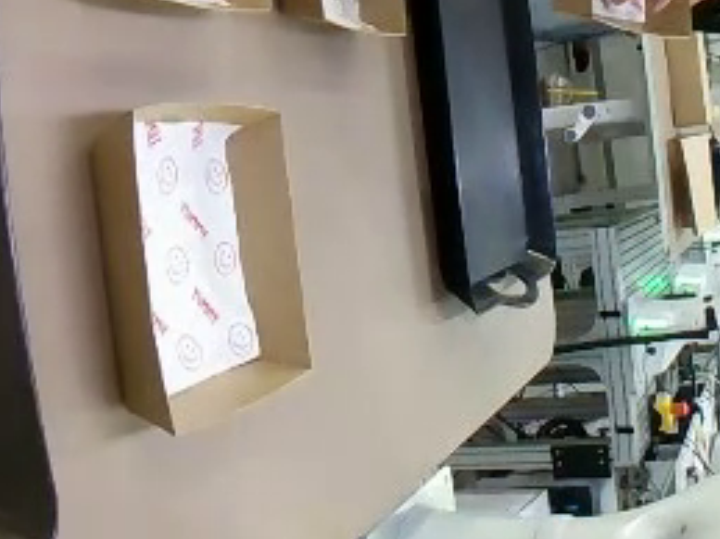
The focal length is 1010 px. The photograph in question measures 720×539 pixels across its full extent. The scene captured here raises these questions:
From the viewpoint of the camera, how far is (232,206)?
54.0 centimetres

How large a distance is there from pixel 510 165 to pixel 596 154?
1.77m

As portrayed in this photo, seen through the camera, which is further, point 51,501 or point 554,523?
point 554,523

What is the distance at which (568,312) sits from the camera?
253.1 centimetres

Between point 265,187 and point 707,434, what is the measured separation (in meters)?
2.48

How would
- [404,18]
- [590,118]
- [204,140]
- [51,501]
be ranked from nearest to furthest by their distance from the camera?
1. [51,501]
2. [204,140]
3. [404,18]
4. [590,118]

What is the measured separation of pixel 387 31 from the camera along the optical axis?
715 mm

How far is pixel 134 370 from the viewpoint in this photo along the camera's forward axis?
0.44 metres

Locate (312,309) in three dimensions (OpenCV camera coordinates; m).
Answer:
(-0.029, 0.025, 0.614)

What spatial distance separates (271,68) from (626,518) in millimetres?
618

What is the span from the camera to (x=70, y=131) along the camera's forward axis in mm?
427

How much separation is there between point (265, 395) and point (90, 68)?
187 millimetres

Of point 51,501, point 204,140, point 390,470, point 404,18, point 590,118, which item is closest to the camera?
point 51,501

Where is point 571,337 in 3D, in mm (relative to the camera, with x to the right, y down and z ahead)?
(530, 174, 2494)

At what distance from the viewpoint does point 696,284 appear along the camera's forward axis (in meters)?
2.73

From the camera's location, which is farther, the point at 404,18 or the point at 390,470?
the point at 404,18

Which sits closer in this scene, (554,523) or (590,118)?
(554,523)

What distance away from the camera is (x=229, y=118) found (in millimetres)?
524

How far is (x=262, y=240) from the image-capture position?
543 millimetres

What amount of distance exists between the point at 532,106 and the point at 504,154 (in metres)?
0.09

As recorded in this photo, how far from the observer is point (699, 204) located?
2446 millimetres

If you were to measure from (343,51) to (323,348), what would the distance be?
0.670 ft

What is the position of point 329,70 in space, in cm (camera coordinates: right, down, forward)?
(-2.2, -13.1, 65.6)
